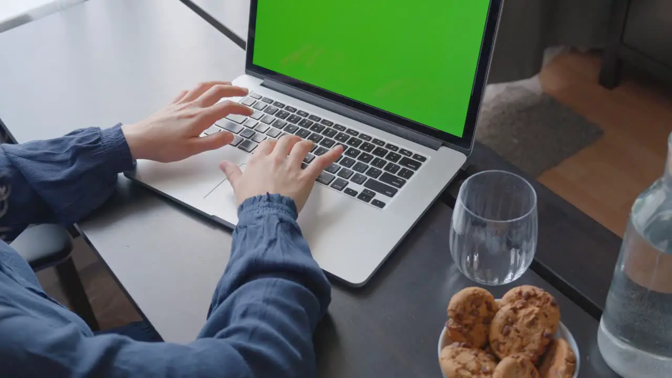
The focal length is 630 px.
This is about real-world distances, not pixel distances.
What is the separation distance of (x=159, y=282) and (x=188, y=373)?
172 mm

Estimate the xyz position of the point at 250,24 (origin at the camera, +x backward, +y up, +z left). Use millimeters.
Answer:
(-942, 247, 129)

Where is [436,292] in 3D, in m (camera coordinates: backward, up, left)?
(-0.67, -0.11, -0.11)

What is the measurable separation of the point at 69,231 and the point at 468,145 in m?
0.55

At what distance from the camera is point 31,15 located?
133cm

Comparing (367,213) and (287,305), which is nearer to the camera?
(287,305)

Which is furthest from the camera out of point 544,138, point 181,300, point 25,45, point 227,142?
point 544,138

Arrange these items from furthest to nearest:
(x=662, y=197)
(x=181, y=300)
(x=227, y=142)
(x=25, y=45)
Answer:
(x=25, y=45), (x=227, y=142), (x=181, y=300), (x=662, y=197)

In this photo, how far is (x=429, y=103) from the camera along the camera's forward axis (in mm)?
808

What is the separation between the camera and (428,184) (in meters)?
0.78

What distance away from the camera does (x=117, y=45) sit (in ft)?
3.61

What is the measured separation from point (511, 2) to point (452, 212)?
1235mm

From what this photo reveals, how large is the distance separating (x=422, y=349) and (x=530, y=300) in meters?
0.12

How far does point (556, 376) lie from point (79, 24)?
3.34 ft

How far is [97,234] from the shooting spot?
76 cm

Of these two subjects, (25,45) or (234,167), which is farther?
(25,45)

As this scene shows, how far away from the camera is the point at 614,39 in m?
2.00

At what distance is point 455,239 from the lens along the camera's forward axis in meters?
0.67

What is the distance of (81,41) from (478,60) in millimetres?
731

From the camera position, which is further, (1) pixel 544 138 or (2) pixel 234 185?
(1) pixel 544 138

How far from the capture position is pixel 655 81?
2.11 metres

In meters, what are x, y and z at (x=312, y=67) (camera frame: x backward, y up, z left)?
(-0.91, 0.18, 0.03)

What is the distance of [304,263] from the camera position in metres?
0.63
